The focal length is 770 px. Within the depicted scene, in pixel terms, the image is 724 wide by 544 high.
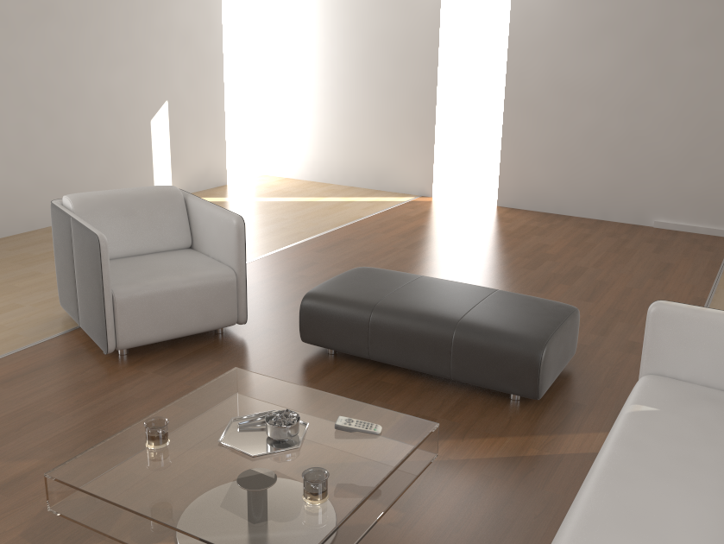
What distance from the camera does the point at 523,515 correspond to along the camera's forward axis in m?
2.68

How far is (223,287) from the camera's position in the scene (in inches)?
160

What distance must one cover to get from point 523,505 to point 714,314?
98 centimetres

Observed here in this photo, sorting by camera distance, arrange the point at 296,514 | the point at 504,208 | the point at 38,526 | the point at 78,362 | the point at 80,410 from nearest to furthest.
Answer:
the point at 296,514
the point at 38,526
the point at 80,410
the point at 78,362
the point at 504,208

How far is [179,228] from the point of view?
4.46 meters

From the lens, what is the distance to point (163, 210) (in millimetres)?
4409

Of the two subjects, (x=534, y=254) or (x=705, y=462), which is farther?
(x=534, y=254)

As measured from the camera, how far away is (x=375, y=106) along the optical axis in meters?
7.90

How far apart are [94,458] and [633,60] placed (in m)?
5.72

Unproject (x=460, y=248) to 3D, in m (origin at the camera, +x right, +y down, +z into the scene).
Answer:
(0.77, -0.19, 5.99)

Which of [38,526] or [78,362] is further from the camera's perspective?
[78,362]

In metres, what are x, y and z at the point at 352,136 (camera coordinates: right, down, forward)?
(-0.10, -1.45, 8.13)

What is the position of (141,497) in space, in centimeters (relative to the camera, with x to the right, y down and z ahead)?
(-63, 65, 225)

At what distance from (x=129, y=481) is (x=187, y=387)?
4.21 feet

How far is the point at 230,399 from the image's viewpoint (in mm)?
2838

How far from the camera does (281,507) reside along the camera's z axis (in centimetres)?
221

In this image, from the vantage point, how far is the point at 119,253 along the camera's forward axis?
4268mm

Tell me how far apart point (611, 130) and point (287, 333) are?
3993 mm

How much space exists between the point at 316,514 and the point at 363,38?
6.38m

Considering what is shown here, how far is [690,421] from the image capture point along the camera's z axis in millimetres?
2545

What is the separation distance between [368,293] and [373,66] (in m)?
4.52

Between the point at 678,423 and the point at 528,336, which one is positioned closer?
the point at 678,423

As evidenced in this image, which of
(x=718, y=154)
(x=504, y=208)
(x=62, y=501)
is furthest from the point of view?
(x=504, y=208)
